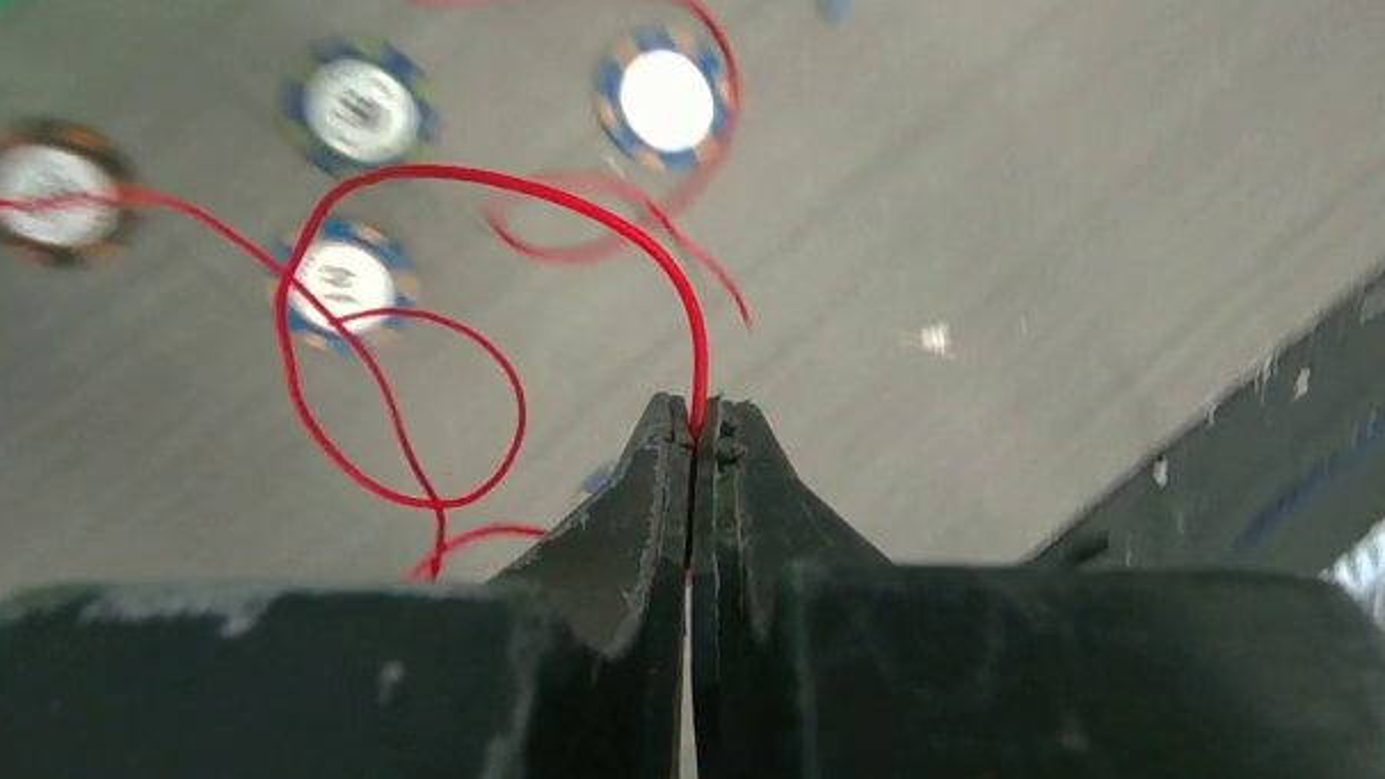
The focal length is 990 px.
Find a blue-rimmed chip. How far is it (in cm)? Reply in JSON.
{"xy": [663, 74], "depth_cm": 30.0}
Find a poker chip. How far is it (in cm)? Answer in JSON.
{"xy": [44, 161], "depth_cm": 26.6}
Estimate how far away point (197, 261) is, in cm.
28.2
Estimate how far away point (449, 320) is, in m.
0.303
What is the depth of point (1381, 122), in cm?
37.0
